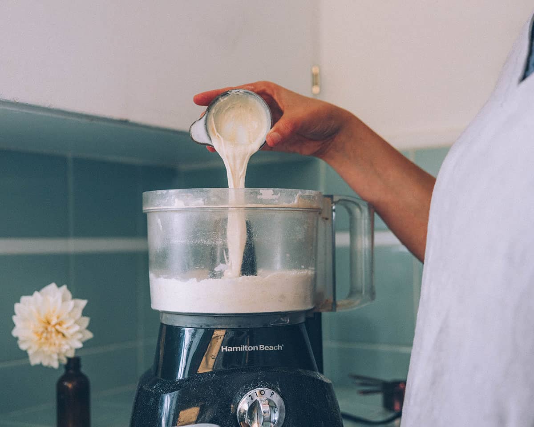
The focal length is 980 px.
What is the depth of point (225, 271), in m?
1.000
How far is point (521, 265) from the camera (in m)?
0.756
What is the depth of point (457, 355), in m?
0.779
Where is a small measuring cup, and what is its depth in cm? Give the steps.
Position in the image: (216, 109)
Edge pixels: (189, 128), (264, 102)
Apparent size = sqrt((264 - 189)^2 + (128 - 102)^2) = 79 px
Real size: about 8.5 cm
Distance = focal length * real size / apparent size = 980 * 8.5 / 79 = 105.4 cm
